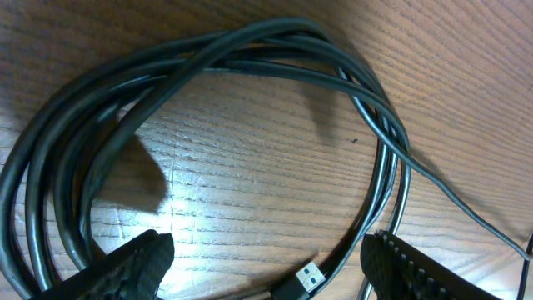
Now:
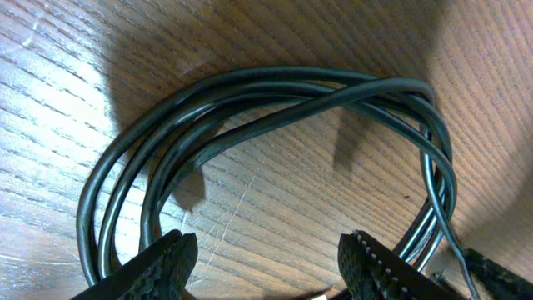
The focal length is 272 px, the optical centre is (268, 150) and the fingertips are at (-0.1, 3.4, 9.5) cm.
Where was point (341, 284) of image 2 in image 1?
[328, 246]
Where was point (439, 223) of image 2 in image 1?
[400, 157]
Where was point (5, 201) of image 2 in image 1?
out of view
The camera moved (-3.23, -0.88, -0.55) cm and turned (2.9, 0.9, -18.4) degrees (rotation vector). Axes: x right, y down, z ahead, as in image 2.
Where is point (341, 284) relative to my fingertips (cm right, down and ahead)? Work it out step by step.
In image 1: (328, 246)
Lens distortion: small
Corrected for the turn = (328, 246) rotated by (-2.9, -0.9, 18.4) degrees = (289, 275)
Shift in x = 289 - 341 = -52 px
Pixels from centre = 289 - 268 = 21 px
Depth = (focal length · move right - pixels from centre · move ahead) / shift = (272 · (-3.23) - 21 · (-0.55)) / (-52) = (-878.56 - (-11.55)) / (-52) = -867.01 / (-52) = 16.7 cm
Right of the camera = (x - centre x) · depth / focal length = (341 - 268) · 16.7 / 272 = 4.5 cm
Down from the camera = (y - centre y) · depth / focal length = (284 - 150) · 16.7 / 272 = 8.2 cm
From the fingertips = (right, down, depth) - fingertips = (4.5, 8.2, 16.7) - (-0.1, 3.4, 9.5) = (4.6, 4.8, 7.2) cm
Is that point where the fingertips would close? no
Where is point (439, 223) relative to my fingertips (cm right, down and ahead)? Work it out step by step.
In image 1: (400, 157)
Lens distortion: small
Corrected for the turn = (400, 157) rotated by (-2.9, -0.9, 18.4) degrees = (385, 211)
Shift in x = 385 - 439 = -54 px
Pixels from centre = 385 - 268 = 117 px
Depth = (focal length · move right - pixels from centre · move ahead) / shift = (272 · (-3.23) - 117 · (-0.55)) / (-54) = (-878.56 - (-64.35)) / (-54) = -814.21 / (-54) = 15.1 cm
Right of the camera = (x - centre x) · depth / focal length = (439 - 268) · 15.1 / 272 = 9.5 cm
Down from the camera = (y - centre y) · depth / focal length = (223 - 150) · 15.1 / 272 = 4.1 cm
From the fingertips = (right, down, depth) - fingertips = (9.5, 4.1, 15.1) - (-0.1, 3.4, 9.5) = (9.6, 0.7, 5.6) cm
Is that point where the fingertips would close? no
